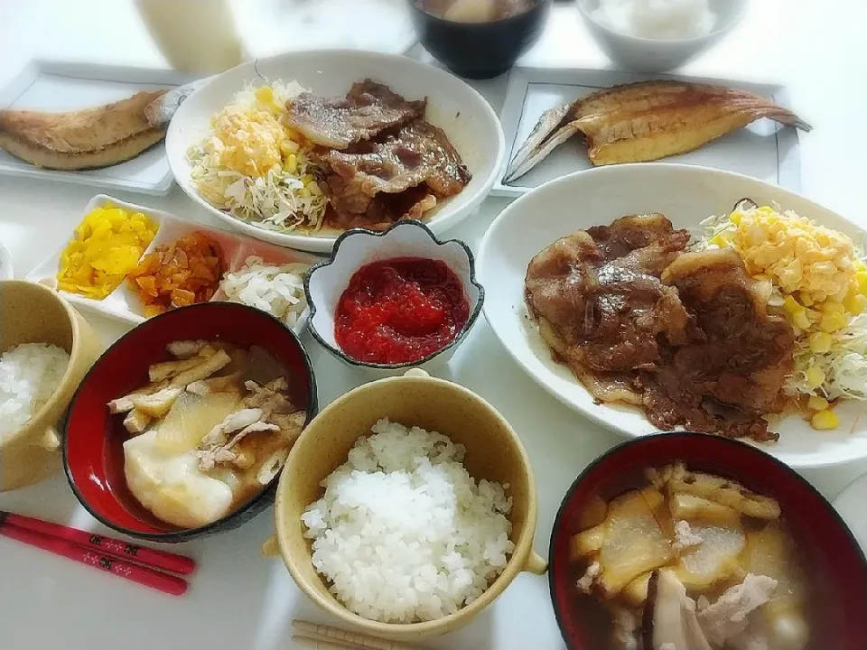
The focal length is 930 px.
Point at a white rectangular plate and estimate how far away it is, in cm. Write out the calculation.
Location: (570, 157)
Opposite edges: (502, 116), (797, 146)
Apparent span = √((797 - 502)² + (146 - 116)²) = 297 px
Real span ≈ 21.1 cm
Distance from the camera = focal length · real span / apparent span = 930 · 21.1 / 297 = 66.1 cm
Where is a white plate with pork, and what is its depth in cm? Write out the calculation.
Location: (334, 145)
Opposite edges: (166, 151), (502, 143)
Apparent span = √((502 - 166)² + (151 - 143)²) = 336 px
Real span ≈ 23.4 cm
Distance from the camera = focal length · real span / apparent span = 930 · 23.4 / 336 = 64.8 cm
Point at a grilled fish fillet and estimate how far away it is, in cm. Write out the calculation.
Location: (648, 122)
Opposite edges: (516, 154), (808, 125)
Apparent span = √((808 - 516)² + (154 - 125)²) = 293 px
Real span ≈ 20.6 cm
Distance from the camera = focal length · real span / apparent span = 930 · 20.6 / 293 = 65.4 cm
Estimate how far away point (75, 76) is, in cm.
75.1
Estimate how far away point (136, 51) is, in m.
0.800
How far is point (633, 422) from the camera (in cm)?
51.4
